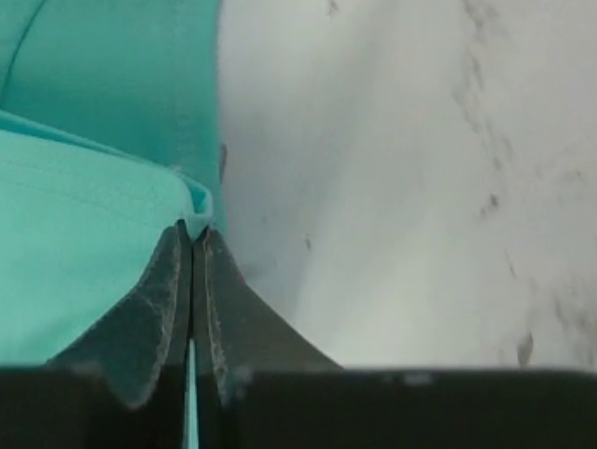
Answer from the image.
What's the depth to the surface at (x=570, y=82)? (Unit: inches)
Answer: The range from the camera to the surface at (x=570, y=82) is 9.1 in.
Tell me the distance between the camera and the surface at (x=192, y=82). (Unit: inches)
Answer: From where the picture was taken, the surface at (x=192, y=82) is about 8.2 in away.
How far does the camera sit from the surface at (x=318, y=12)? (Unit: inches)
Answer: Relative to the camera, the surface at (x=318, y=12) sits at a depth of 8.3 in.
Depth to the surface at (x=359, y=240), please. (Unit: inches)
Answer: The range from the camera to the surface at (x=359, y=240) is 9.3 in.
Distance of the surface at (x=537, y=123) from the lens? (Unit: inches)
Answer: The distance between the lens and the surface at (x=537, y=123) is 9.2 in.
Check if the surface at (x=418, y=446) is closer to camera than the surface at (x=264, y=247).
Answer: Yep.
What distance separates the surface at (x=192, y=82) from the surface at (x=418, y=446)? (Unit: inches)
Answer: The real-world distance between the surface at (x=192, y=82) and the surface at (x=418, y=446) is approximately 7.4 in.
